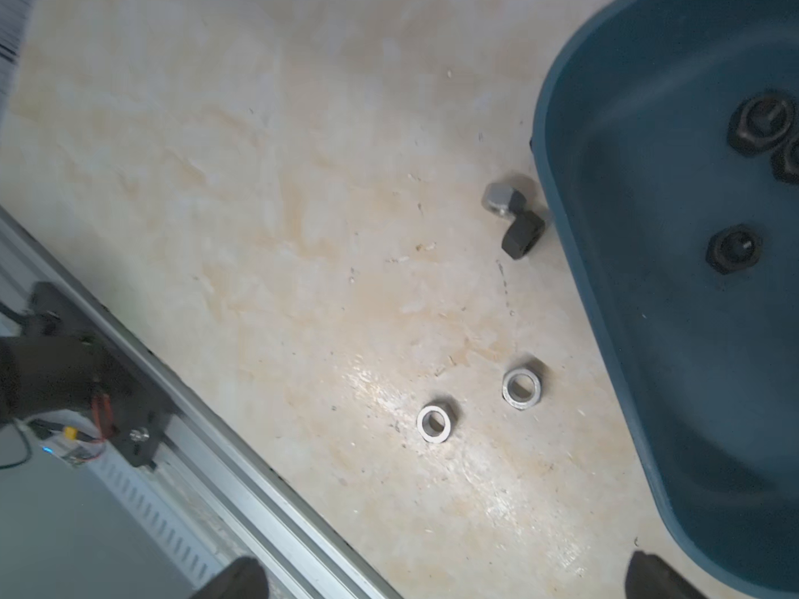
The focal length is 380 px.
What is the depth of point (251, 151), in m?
0.30
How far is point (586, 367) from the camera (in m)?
0.23
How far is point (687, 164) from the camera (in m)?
0.21
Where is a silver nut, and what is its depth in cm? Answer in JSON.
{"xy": [502, 199], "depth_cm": 22.3}
